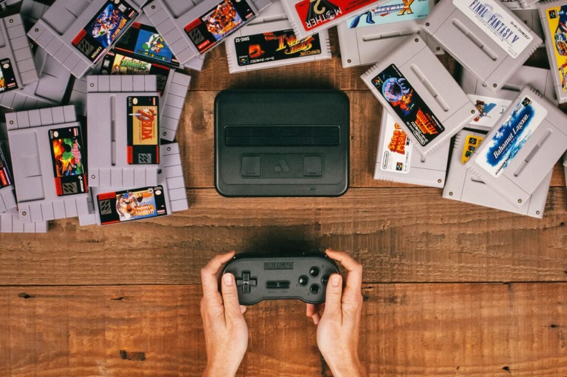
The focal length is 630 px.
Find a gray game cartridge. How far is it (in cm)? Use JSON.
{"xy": [420, 95], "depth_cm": 77.2}
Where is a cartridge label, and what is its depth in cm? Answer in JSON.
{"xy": [275, 47], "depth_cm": 78.7}
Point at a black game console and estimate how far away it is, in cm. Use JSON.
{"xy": [281, 142], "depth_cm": 78.5}
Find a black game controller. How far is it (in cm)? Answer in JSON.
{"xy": [281, 276], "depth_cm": 75.7}
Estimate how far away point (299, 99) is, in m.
0.78
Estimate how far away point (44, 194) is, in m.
0.77
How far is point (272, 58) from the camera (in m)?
0.79
